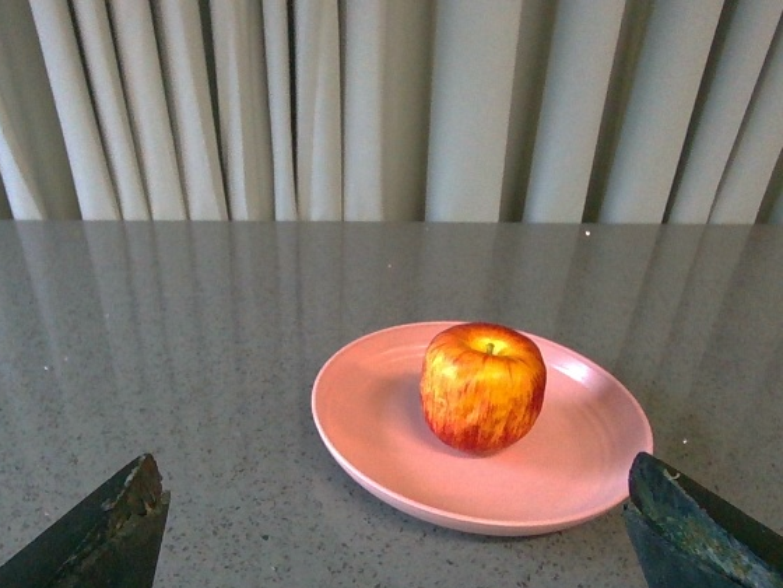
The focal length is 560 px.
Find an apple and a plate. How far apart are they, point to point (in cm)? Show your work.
Apple: pixel (481, 388), depth ~ 28.9 cm
Plate: pixel (376, 434), depth ~ 34.0 cm
Gap in the image plane ~ 6.0 cm
Depth gap = 34.0 - 28.9 = 5.1 cm
Total distance = sqrt(gap in the image plane**2 + depth gap**2) = sqrt(6.0**2 + 5.1**2) = 7.9 cm
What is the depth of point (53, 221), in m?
0.727
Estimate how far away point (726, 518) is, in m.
0.079
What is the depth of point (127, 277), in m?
0.566
